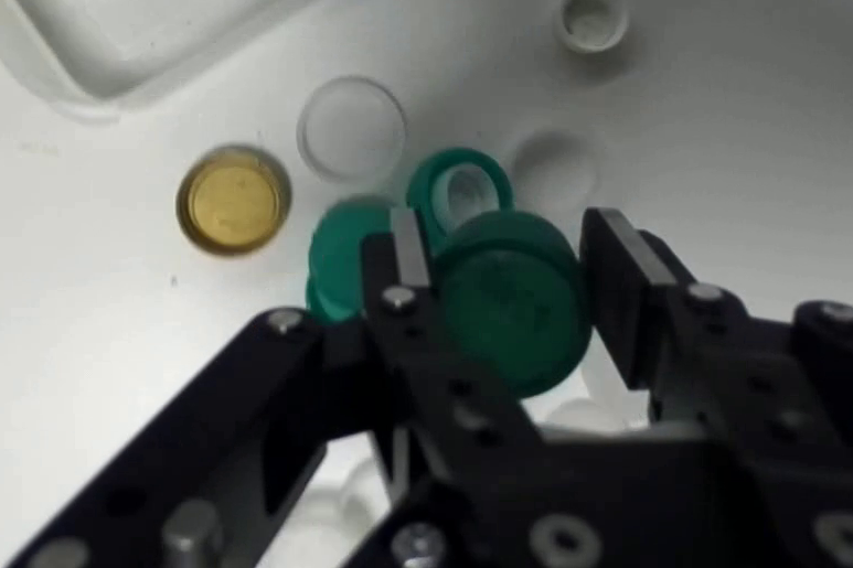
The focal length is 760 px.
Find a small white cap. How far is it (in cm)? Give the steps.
Pixel: (592, 17)
Edge pixels: (558, 18), (628, 18)
Apparent size = 628 - 558 = 70 px
Real size ≈ 2.8 cm
Distance from the camera = focal length * real size / apparent size = 760 * 2.8 / 70 = 30.4 cm
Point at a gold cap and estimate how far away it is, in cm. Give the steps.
Pixel: (233, 203)
Edge pixels: (178, 200), (290, 200)
Apparent size = 290 - 178 = 112 px
Real size ≈ 4.2 cm
Distance from the camera = focal length * real size / apparent size = 760 * 4.2 / 112 = 28.5 cm
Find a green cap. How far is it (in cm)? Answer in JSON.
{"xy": [513, 307], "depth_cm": 15.6}
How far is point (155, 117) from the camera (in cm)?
28.5
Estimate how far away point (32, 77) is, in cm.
28.2
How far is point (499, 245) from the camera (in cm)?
15.8
